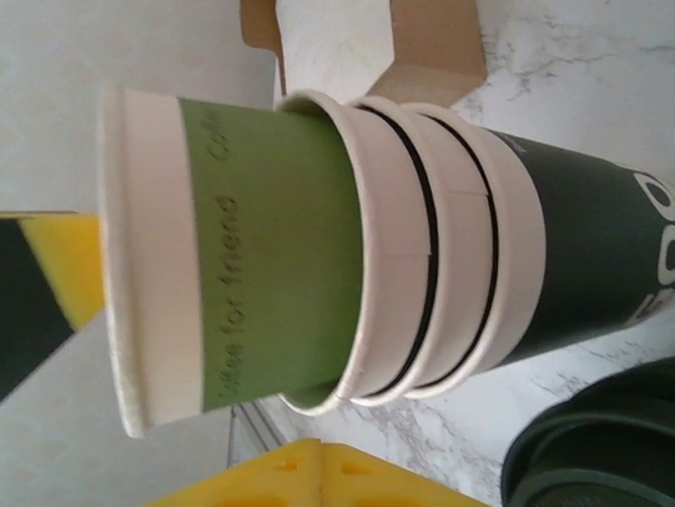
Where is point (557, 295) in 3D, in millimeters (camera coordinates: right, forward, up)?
(58, 131, -11)

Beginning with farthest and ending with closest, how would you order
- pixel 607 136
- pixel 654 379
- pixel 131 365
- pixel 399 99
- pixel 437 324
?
pixel 399 99 → pixel 607 136 → pixel 654 379 → pixel 437 324 → pixel 131 365

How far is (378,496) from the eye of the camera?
0.07m

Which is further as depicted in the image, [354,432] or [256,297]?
[354,432]

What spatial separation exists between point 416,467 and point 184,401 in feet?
0.86

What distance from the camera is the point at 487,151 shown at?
11.3 cm

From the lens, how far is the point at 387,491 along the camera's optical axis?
0.227 feet

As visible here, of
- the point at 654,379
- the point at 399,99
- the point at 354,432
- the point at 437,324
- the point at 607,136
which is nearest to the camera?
the point at 437,324

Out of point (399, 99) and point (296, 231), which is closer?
point (296, 231)

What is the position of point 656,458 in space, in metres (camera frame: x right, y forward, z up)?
(0.074, 0.114, -0.048)

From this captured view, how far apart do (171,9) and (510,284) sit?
527 mm

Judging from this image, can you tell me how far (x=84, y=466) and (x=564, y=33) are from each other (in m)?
0.65

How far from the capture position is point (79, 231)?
0.14 meters

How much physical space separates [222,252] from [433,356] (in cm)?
5.6

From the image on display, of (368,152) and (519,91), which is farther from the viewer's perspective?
(519,91)

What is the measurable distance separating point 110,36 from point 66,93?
0.237 feet

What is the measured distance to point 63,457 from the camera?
1.841 feet

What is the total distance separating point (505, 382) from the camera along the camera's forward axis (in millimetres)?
254

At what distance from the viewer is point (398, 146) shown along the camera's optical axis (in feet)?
0.35

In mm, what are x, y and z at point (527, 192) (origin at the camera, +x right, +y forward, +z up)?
(45, 118, 14)

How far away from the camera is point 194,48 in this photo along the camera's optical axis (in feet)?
1.76

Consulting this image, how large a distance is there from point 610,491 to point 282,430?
442 millimetres

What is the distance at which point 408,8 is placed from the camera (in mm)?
247
